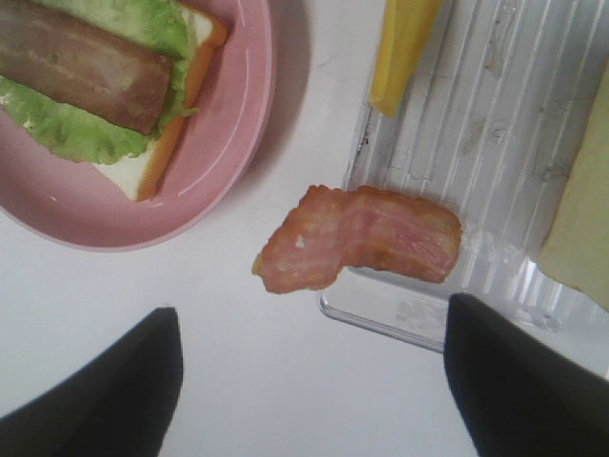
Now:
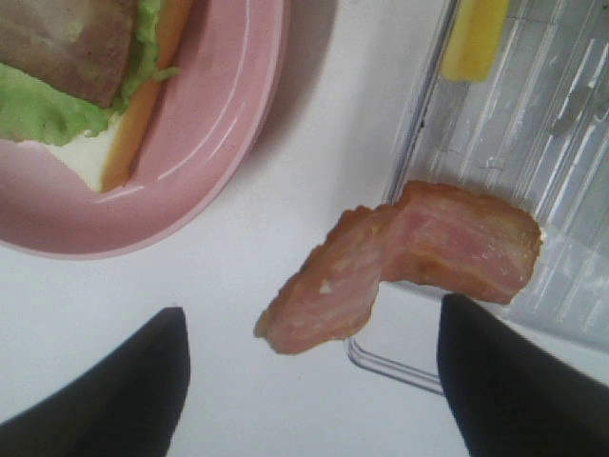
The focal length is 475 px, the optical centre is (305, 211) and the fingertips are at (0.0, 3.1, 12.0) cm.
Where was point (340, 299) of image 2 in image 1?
[311, 254]
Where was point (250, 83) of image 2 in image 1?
[249, 120]
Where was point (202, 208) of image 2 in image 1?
[210, 209]
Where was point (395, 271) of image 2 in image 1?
[358, 258]
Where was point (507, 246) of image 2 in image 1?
[438, 236]
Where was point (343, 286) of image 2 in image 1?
[313, 244]
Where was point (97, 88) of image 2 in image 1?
[141, 121]
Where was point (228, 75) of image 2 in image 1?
[233, 115]
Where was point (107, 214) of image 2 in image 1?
[138, 220]
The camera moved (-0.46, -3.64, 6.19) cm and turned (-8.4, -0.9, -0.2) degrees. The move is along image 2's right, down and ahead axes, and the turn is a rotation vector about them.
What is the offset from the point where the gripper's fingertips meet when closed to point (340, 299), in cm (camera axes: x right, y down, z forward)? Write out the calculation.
In image 1: (311, 254)
Lens distortion: small
With the camera's turn undone = (311, 254) rotated by (8.4, 0.9, 0.2) degrees = (318, 184)
Disparity in y = 184 - 299 = -115 px
Pixels from centre = 184 - 211 = -27 px
Depth = (focal length * move down - pixels from centre * move ahead) / disparity = (475 * (-3.64) - (-27) * 6.19) / (-115) = (-1729 - (-167.13)) / (-115) = -1561.87 / (-115) = 13.6 cm
Right of the camera = (x - centre x) * depth / focal length = (340 - 305) * 13.6 / 475 = 1.0 cm
Down from the camera = (y - centre y) * depth / focal length = (299 - 211) * 13.6 / 475 = 2.5 cm
From the fingertips = (right, down, depth) - fingertips = (1.0, 2.5, 13.6) - (0.0, 3.1, 12.0) = (1.0, -0.6, 1.6) cm
If I closed now, would that point be between the fingertips? no
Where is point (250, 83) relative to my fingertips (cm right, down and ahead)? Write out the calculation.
In image 1: (249, 120)
Lens distortion: small
With the camera's turn undone = (249, 120) rotated by (8.4, 0.9, 0.2) degrees = (255, 45)
Disparity in y = 45 - 83 = -38 px
Pixels from centre = 45 - 211 = -166 px
Depth = (focal length * move down - pixels from centre * move ahead) / disparity = (475 * (-3.64) - (-166) * 6.19) / (-38) = (-1729 - (-1027.54)) / (-38) = -701.46 / (-38) = 18.5 cm
Right of the camera = (x - centre x) * depth / focal length = (250 - 305) * 18.5 / 475 = -2.1 cm
Down from the camera = (y - centre y) * depth / focal length = (83 - 211) * 18.5 / 475 = -5.0 cm
From the fingertips = (right, down, depth) - fingertips = (-2.1, -5.0, 18.5) - (0.0, 3.1, 12.0) = (-2.1, -8.1, 6.5) cm
If I closed now, would that point be between the fingertips? no
